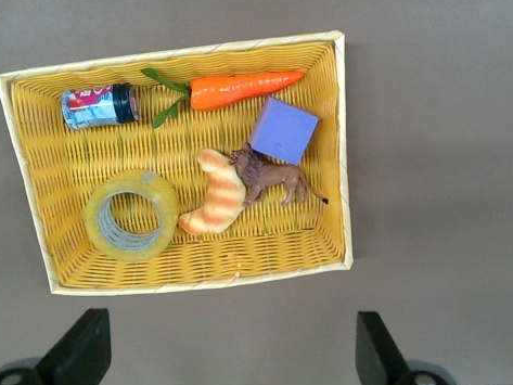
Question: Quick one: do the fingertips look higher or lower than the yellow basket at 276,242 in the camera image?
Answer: In the camera image, the fingertips appear lower than the yellow basket at 276,242.

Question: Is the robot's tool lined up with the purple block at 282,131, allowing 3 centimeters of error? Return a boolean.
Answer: false

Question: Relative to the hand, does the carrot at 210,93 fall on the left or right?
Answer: Pretty sure it's left.

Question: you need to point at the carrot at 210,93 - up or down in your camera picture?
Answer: Go up.

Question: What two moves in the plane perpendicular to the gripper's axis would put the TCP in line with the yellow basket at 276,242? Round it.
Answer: In the gripper's own frame, pointing the fingers straight at the yellow basket at 276,242 calls for a shift of 3 centimeters right and 9 centimeters down.

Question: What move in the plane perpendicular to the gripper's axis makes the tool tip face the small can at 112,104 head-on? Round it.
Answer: Move 16 centimeters left and 10 centimeters up.

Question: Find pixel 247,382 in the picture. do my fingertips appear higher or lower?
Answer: The fingertips are higher in the picture.

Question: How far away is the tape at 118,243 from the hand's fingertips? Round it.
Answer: It's 42 centimeters.

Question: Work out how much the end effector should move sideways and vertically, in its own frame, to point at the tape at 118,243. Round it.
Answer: To line the gripper up with the tape at 118,243 in its own frame, it should move 17 centimeters left and 8 centimeters down.

